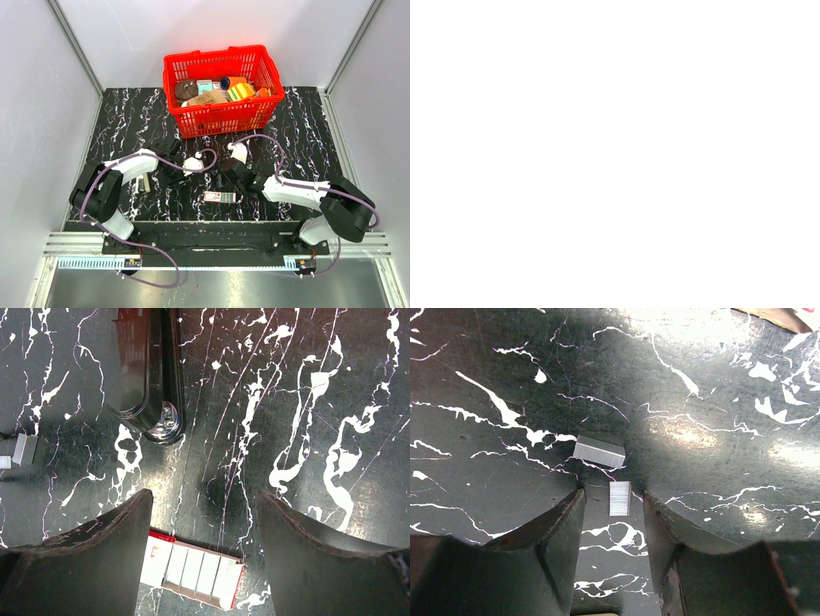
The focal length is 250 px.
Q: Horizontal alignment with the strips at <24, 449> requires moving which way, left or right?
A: left
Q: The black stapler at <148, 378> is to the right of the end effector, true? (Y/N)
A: N
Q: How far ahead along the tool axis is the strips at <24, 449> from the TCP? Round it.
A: 7 cm
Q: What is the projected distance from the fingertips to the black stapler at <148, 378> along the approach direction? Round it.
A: 4 cm
